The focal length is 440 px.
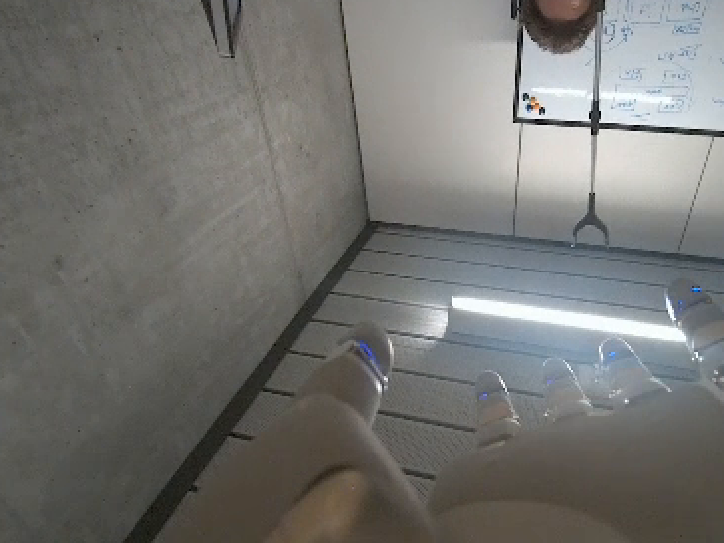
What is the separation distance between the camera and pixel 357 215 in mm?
2653

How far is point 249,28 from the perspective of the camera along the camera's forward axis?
169.8 cm

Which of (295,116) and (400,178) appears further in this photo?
(400,178)

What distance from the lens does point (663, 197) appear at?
6.701 ft

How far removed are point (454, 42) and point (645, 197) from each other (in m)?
1.21

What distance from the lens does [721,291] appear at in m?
1.86

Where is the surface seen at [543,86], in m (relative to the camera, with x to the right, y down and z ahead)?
(0.789, -0.736, 1.831)

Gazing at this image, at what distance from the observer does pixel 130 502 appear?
4.460 ft

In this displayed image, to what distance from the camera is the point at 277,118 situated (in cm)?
187.4

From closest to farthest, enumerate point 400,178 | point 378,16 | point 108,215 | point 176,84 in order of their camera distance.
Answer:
point 108,215, point 176,84, point 378,16, point 400,178

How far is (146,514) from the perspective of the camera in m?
1.42

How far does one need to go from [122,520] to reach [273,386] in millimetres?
603

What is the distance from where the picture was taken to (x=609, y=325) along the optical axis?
164.2 centimetres

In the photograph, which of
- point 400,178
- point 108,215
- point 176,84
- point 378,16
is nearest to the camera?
point 108,215

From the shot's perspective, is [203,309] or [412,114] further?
[412,114]

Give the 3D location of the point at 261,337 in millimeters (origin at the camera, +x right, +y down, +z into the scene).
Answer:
(-381, 246, 1874)

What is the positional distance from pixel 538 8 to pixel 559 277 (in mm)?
1361

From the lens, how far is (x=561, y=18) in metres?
1.06

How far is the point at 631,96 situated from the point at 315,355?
1.66 metres

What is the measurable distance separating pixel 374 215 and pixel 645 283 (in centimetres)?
159.7

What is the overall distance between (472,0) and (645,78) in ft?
2.71

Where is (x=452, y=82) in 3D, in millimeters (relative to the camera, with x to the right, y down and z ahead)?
(464, -863, 2207)

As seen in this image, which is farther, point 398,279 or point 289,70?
point 398,279
